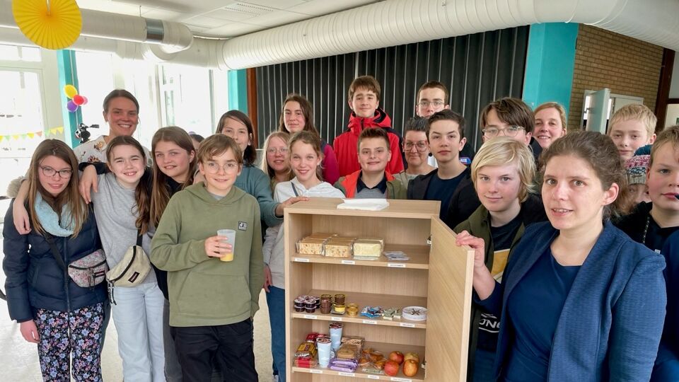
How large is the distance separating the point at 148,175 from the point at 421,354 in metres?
1.80

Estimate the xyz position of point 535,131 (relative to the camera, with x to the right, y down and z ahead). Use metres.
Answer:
(1.31, -0.39, 2.66)

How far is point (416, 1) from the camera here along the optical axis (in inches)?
185

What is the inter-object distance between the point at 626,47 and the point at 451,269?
24.0 ft

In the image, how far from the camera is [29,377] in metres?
2.71

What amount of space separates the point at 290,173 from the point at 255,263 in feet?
2.36

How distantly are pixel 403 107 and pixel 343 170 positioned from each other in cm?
341

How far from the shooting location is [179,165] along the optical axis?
86.0 inches

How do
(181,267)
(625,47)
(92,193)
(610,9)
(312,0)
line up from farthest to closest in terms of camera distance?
(625,47) → (312,0) → (610,9) → (92,193) → (181,267)

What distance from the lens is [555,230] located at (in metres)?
1.24

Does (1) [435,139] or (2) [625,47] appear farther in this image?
(2) [625,47]

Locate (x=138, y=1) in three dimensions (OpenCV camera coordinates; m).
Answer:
(-2.76, -2.61, 5.50)

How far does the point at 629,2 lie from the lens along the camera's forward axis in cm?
391

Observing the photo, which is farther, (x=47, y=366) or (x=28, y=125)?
(x=28, y=125)

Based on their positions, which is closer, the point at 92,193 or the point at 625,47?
the point at 92,193

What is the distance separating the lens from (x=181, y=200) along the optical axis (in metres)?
1.89

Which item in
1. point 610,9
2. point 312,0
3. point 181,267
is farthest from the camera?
point 312,0

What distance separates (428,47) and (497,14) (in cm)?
178

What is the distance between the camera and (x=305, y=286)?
216cm

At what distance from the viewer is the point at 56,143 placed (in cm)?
205

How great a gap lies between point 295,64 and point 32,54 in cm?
445

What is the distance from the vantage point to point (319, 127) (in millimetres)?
7605

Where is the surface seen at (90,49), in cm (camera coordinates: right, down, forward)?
(-412, -235, 662)
